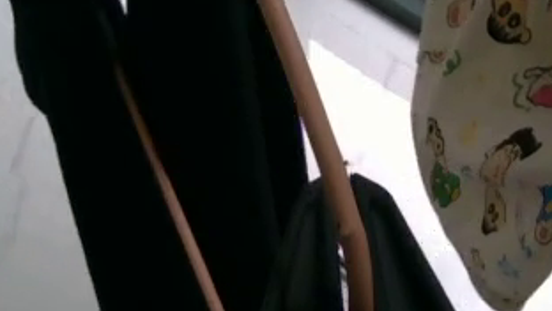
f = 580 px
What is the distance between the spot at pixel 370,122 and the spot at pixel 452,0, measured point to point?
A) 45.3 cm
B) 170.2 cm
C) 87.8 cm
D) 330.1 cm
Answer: C
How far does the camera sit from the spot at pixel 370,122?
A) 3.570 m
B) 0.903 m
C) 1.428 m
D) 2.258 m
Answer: C
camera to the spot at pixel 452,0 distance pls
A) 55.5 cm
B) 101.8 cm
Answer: A
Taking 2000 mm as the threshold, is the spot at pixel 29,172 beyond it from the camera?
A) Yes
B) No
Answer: B
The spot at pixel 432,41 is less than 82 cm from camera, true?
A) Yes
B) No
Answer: A
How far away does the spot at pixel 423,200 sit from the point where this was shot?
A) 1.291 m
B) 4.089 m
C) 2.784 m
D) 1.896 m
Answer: A
